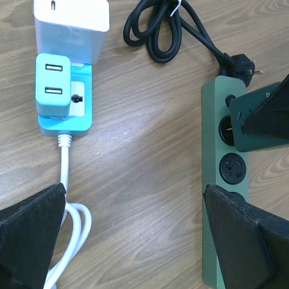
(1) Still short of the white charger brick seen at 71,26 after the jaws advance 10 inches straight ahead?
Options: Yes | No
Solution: No
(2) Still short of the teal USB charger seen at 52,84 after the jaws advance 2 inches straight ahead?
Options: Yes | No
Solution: Yes
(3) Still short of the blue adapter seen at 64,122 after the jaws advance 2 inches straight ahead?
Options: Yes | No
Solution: Yes
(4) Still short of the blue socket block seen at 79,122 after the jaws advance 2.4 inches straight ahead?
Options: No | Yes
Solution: Yes
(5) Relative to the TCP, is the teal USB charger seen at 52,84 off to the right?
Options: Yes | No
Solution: No
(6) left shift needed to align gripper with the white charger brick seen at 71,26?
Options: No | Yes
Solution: Yes
